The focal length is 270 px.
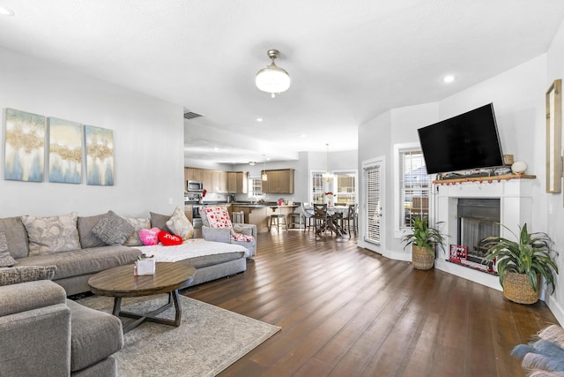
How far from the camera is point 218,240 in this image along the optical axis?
4.61 metres

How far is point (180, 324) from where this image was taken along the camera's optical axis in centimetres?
248

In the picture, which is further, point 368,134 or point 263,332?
point 368,134

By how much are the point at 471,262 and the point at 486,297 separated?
826mm

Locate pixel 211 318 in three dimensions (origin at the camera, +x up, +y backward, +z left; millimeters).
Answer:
(-1247, -2639, 675)

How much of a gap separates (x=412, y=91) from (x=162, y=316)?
181 inches

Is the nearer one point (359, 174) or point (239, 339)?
point (239, 339)

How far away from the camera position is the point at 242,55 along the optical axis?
3.25 meters

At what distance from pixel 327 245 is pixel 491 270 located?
346 centimetres

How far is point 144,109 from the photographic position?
15.2 ft

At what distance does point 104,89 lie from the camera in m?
4.12

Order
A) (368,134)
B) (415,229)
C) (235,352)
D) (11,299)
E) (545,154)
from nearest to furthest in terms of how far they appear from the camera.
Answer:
(11,299), (235,352), (545,154), (415,229), (368,134)

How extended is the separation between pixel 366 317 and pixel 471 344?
0.85 metres

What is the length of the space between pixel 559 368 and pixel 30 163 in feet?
15.5

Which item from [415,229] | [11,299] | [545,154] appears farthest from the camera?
[415,229]

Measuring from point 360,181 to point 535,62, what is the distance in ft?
11.8

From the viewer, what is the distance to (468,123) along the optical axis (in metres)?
3.69

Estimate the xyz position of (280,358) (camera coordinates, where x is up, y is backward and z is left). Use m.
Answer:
(-1.25, -2.03, 0.01)

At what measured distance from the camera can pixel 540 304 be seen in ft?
10.0

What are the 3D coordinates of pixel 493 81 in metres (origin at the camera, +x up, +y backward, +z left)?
(1.49, -3.82, -2.94)

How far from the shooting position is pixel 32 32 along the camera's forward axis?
2.88 meters

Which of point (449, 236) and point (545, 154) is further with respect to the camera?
point (449, 236)

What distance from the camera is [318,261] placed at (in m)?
4.96
